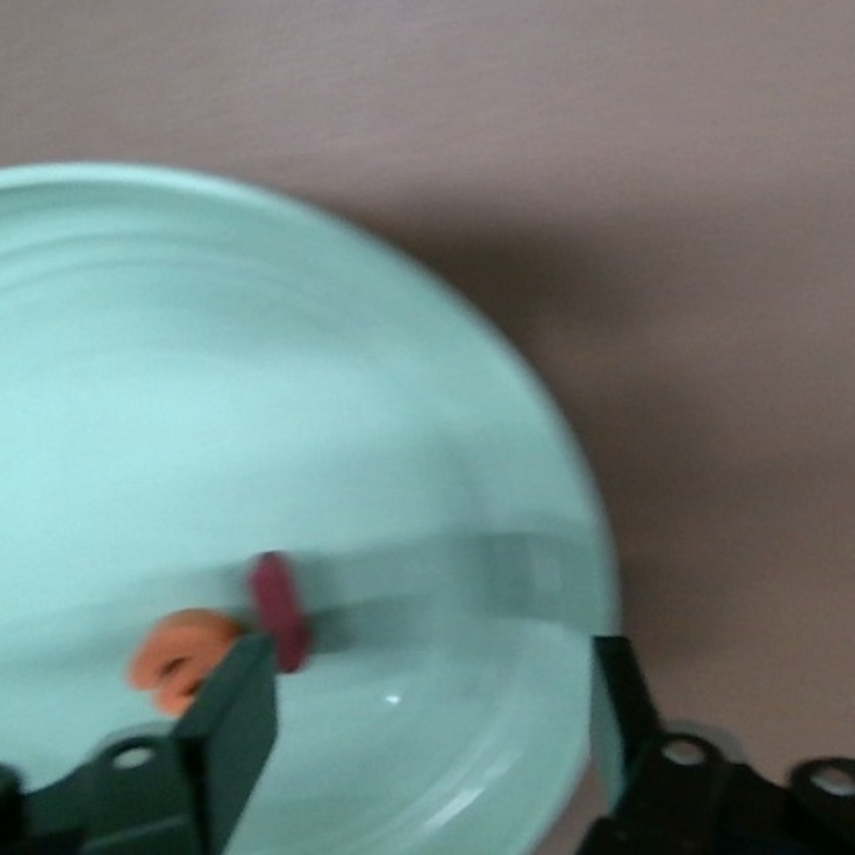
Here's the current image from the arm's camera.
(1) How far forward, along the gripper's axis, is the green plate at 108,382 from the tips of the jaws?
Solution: 11 millimetres
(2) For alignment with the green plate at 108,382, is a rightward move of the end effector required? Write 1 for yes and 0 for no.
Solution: 0
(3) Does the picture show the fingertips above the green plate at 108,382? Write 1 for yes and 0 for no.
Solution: 0
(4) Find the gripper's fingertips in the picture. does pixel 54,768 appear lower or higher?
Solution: lower
